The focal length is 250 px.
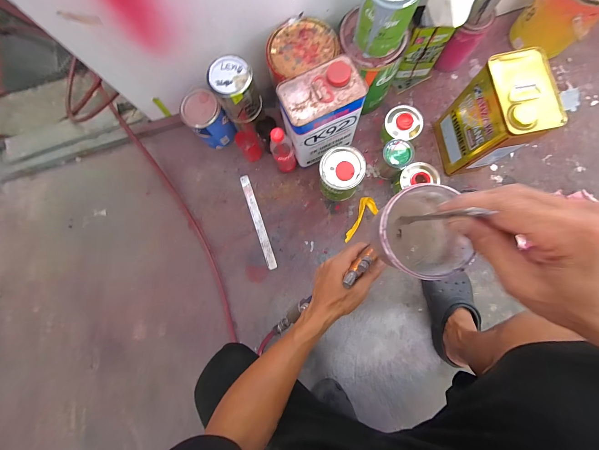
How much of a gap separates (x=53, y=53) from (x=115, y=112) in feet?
1.40

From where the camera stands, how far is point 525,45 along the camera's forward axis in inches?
29.38

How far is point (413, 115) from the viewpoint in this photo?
0.69 m

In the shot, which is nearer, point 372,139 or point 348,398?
point 348,398

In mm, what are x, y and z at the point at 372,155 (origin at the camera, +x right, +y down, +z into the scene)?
(215, -207, 752)

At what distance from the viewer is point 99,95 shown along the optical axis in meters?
0.86

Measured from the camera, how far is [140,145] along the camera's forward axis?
783 mm

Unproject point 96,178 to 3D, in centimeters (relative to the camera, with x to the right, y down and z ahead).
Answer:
(-65.4, -15.1, 81.8)

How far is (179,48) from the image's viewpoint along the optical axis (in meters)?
0.60

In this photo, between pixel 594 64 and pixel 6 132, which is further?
pixel 6 132

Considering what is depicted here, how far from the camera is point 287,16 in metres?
0.59

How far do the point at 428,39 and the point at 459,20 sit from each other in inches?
2.81

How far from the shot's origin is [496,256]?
197mm

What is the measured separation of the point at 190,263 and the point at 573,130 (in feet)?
3.83

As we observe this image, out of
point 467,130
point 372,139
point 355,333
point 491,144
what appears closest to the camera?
point 491,144

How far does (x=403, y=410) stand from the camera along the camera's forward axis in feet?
2.14

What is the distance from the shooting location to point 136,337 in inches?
29.61

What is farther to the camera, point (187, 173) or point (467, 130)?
point (187, 173)

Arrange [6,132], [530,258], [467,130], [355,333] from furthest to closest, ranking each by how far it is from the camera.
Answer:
[6,132] > [355,333] > [467,130] > [530,258]

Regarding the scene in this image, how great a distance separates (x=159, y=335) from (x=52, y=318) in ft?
1.24

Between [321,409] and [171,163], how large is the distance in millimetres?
774

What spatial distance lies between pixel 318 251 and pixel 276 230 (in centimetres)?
13.6

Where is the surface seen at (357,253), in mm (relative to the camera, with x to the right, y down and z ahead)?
(98, 47, 429)
